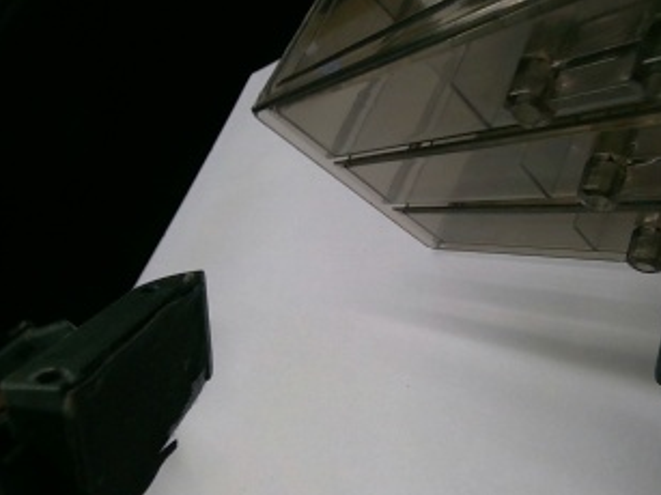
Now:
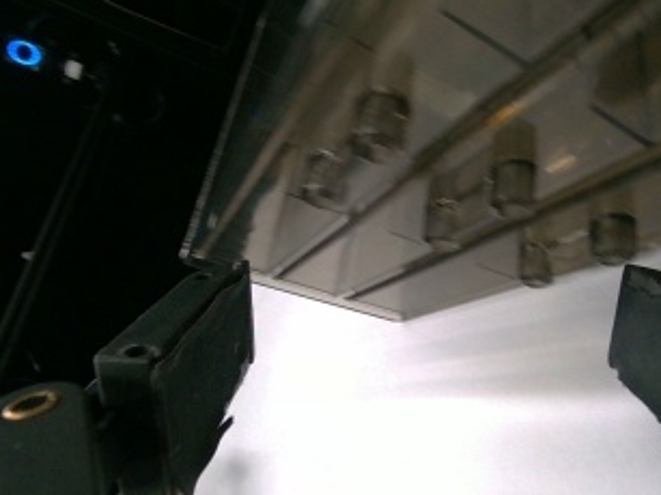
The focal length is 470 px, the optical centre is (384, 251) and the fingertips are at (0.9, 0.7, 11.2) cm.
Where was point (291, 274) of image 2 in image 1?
[360, 166]
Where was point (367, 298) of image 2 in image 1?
[419, 216]
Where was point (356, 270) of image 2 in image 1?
[423, 186]
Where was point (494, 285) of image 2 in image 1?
[571, 249]
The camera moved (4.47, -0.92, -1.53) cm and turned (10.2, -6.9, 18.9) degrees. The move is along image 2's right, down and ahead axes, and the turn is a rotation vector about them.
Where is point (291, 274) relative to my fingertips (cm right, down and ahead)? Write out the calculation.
Same point in image 1: (360, 166)
Lens distortion: small
Without the rotation = (360, 166) rotated by (-10.2, 6.9, -18.9) degrees = (403, 252)
Disparity in x = 403 − 291 = 112 px
Pixels from centre = 403 − 384 = 19 px
Depth = (focal length × move right − pixels from centre × move ahead) ÷ disparity = (470 × 4.47 − 19 × (-1.53)) ÷ 112 = (2100.9 − (-29.07)) ÷ 112 = 2129.97 ÷ 112 = 19.0 cm
Right of the camera = (x − centre x) × depth ÷ focal length = (291 − 384) × 19.0 ÷ 470 = -3.8 cm
Down from the camera = (y − centre y) × depth ÷ focal length = (274 − 251) × 19.0 ÷ 470 = 0.9 cm
Offset = (right, down, depth) − fingertips = (-3.8, 0.9, 19.0) − (0.9, 0.7, 11.2) = (-4.7, 0.2, 7.8) cm
Between the fingers? no
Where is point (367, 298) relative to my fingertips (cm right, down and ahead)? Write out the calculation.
Same point in image 1: (419, 216)
Lens distortion: small
Without the rotation = (419, 216) rotated by (-10.2, 6.9, -18.9) degrees = (476, 280)
Disparity in x = 476 − 367 = 109 px
Pixels from centre = 476 − 384 = 92 px
Depth = (focal length × move right − pixels from centre × move ahead) ÷ disparity = (470 × 4.47 − 92 × (-1.53)) ÷ 109 = (2100.9 − (-140.76)) ÷ 109 = 2241.66 ÷ 109 = 20.6 cm
Right of the camera = (x − centre x) × depth ÷ focal length = (367 − 384) × 20.6 ÷ 470 = -0.7 cm
Down from the camera = (y − centre y) × depth ÷ focal length = (298 − 251) × 20.6 ÷ 470 = 2.1 cm
Offset = (right, down, depth) − fingertips = (-0.7, 2.1, 20.6) − (0.9, 0.7, 11.2) = (-1.6, 1.4, 9.4) cm
Between the fingers? no
